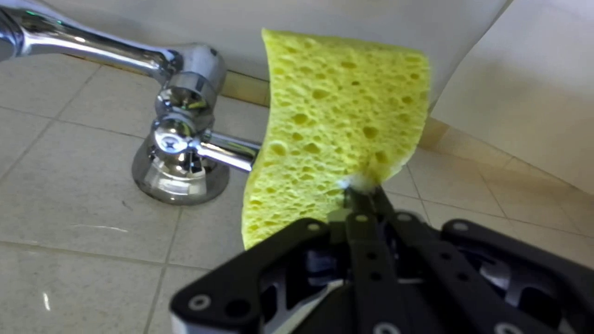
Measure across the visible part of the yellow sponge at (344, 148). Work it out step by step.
Actual size ≈ 6.2 cm
Endpoints: (264, 140), (411, 156)
Apparent size = √((411 - 264)² + (156 - 140)²) = 148 px
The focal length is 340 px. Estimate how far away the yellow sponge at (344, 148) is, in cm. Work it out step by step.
Depth = focal length · actual size / apparent size = 340 · 6.2 / 148 = 14.2 cm
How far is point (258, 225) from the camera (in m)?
0.153
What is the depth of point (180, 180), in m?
0.243
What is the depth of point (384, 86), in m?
0.134
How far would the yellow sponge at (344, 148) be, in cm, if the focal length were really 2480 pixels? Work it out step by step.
Depth = focal length · actual size / apparent size = 2480 · 6.2 / 148 = 103.9 cm
